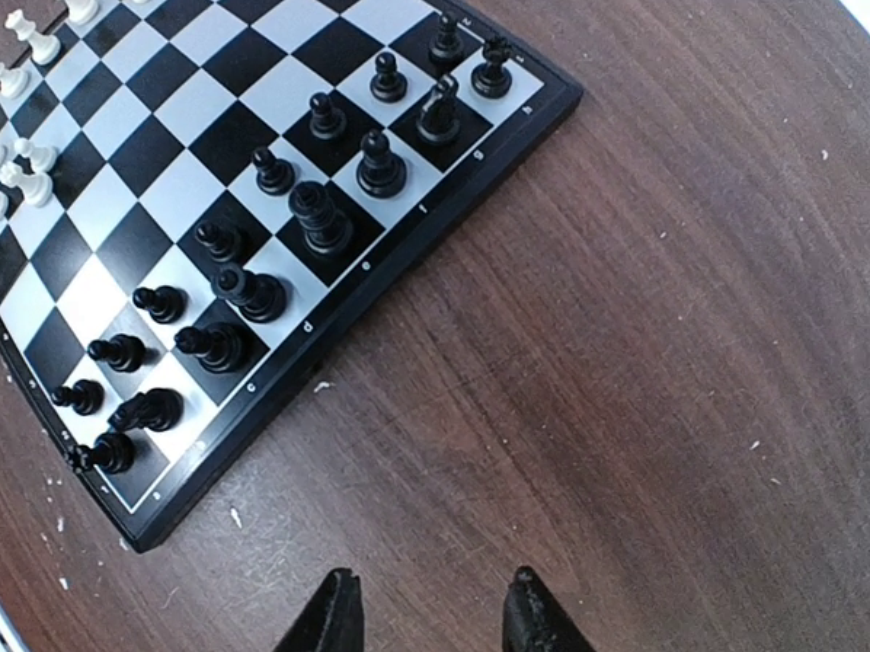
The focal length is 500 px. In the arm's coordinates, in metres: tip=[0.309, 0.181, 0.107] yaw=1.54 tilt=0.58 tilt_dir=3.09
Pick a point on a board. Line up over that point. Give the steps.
Board: pixel (266, 249)
Where the gripper would land: (429, 503)
Gap right in the image ≈ -0.061 m
Gap up in the image ≈ 0.099 m
Image right, in the arm's axes = (cos(yaw), sin(yaw)) = (cos(1.54), sin(1.54)) = (0.031, 1.000)
Image up, in the arm's axes = (-sin(yaw), cos(yaw)) = (-1.000, 0.031)
Move = gap right · image right + gap up · image up = -0.061 · (0.031, 1.000) + 0.099 · (-1.000, 0.031) = (-0.101, -0.058) m
Goal = tip + move = (0.309, 0.181) + (-0.101, -0.058) = (0.208, 0.123) m
Length of the move = √((-0.101)² + (-0.058)²) = 0.116 m
Lined up to begin with (within 0.02 m)? 0.116 ≥ 0.02, so no
